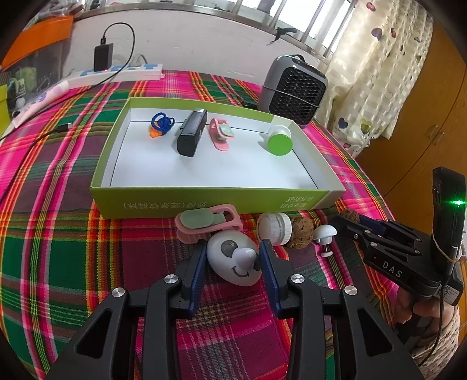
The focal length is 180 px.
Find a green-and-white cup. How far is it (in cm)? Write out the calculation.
Pixel: (278, 139)
Edge pixels: (265, 142), (291, 138)
Size in the image = sqrt((291 - 265)**2 + (142 - 138)**2) = 26 px
True size ~ 3.4 cm
Distance = focal length * true size / size in the image = 180 * 3.4 / 26 = 23.5 cm
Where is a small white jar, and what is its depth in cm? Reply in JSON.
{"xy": [275, 229], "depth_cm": 12.7}
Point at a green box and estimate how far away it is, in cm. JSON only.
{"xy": [215, 202], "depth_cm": 12.8}
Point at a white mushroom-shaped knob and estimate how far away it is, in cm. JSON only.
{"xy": [323, 235], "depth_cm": 14.8}
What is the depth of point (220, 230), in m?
0.122
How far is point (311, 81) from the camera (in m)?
0.241
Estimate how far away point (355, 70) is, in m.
0.454
